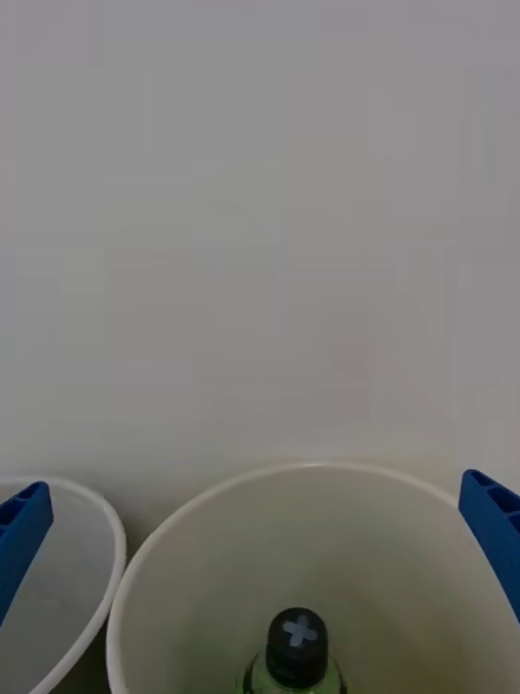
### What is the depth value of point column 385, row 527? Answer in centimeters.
35.6cm or so.

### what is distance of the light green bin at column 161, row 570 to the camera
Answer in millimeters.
Somewhere near 318mm.

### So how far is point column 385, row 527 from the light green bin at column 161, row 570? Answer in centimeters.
Roughly 14.5cm in a straight line.

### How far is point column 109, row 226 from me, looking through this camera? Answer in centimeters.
32.3cm, roughly.

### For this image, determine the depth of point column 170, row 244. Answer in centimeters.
Roughly 32.4cm.

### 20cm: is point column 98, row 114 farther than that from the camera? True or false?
true

